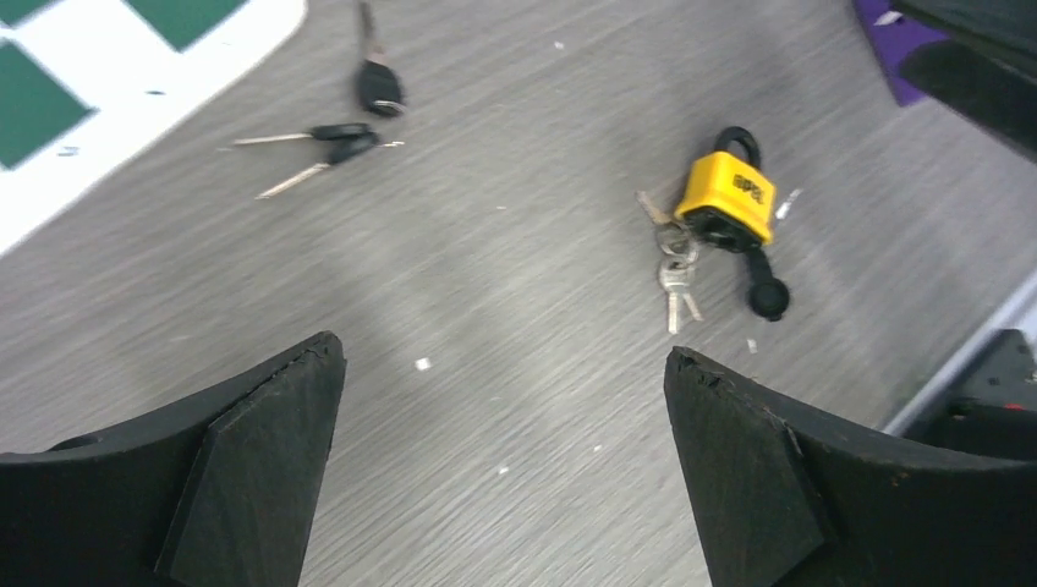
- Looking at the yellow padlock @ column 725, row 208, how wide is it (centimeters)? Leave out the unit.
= 4.7
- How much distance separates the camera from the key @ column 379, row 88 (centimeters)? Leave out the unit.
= 22.6
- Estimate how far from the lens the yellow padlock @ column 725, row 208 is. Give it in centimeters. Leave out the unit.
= 26.1
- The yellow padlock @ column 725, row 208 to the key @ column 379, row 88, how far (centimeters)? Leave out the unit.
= 17.2
